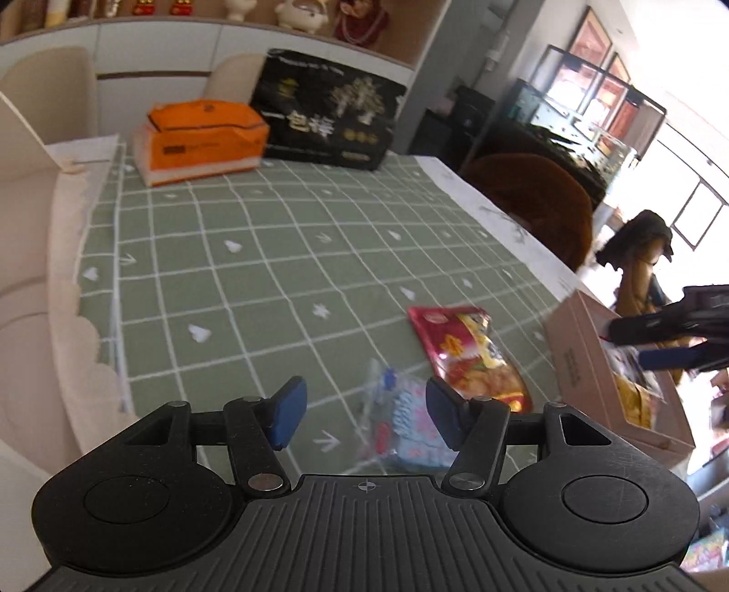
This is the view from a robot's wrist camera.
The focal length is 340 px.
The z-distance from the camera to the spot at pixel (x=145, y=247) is 24.8cm.
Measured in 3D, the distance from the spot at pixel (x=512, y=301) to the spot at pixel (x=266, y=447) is 39.0cm.
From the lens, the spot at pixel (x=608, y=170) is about 160.4cm away.
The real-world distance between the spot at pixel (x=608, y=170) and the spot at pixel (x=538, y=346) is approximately 200.0cm.
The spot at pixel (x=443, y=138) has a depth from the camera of 203.7cm.
